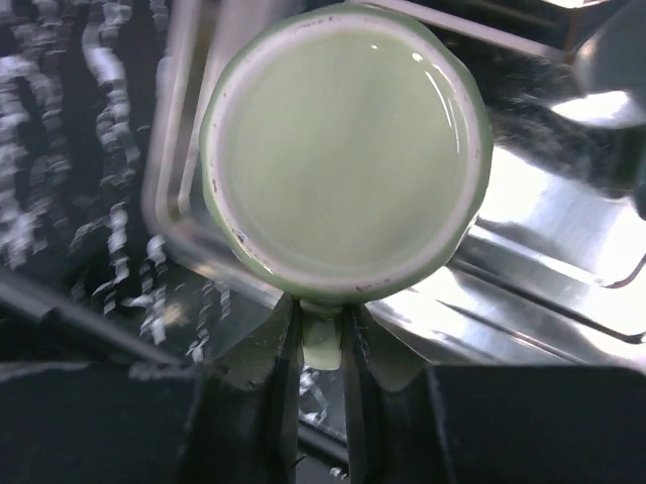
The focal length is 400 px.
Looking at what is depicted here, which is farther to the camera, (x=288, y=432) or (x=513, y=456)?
(x=288, y=432)

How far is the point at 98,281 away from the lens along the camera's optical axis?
0.292 m

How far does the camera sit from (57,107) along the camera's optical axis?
25.9 centimetres

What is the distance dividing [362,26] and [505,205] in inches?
5.13

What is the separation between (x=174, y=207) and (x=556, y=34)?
0.222 m

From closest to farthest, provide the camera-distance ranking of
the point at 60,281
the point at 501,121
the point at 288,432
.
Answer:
the point at 288,432, the point at 501,121, the point at 60,281

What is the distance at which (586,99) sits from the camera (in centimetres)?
17.3

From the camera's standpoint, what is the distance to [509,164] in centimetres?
18.9

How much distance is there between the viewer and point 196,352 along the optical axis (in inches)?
11.11

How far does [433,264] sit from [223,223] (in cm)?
5.7

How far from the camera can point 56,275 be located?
11.95 inches

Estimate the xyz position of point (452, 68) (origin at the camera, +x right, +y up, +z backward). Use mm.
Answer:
(31, 45, -98)

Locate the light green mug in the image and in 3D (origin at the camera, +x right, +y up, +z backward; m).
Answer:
[343,151], at (0.004, 0.024, -0.101)

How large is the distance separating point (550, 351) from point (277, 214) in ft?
0.586

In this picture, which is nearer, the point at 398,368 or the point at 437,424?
the point at 437,424

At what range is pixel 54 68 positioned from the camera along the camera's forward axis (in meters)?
0.251

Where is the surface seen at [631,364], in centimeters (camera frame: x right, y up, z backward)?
(15.4, -6.0, -19.8)

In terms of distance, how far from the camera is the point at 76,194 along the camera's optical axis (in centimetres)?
27.5
